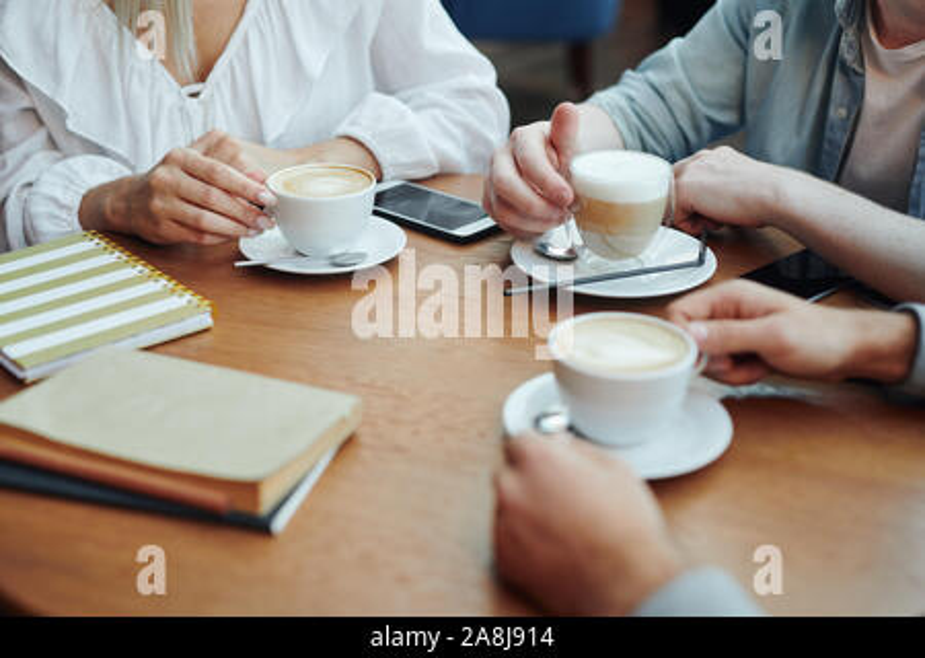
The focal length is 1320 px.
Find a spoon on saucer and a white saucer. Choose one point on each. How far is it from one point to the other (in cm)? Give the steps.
Spoon on saucer: at (307, 258), depth: about 119.1 cm
White saucer: at (652, 455), depth: about 89.0 cm
Difference across the image: about 30.6 cm
Depth difference = 119.1 - 89.0 = 30.1 cm
Distance = sqrt(difference across the image^2 + depth difference^2) = sqrt(30.6^2 + 30.1^2) = 42.9 cm
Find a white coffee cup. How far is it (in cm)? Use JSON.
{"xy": [621, 375], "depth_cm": 85.7}
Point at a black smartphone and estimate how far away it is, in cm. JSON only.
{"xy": [434, 212], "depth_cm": 129.4}
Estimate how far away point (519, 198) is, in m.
1.176
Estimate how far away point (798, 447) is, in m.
0.925
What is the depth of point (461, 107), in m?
1.528
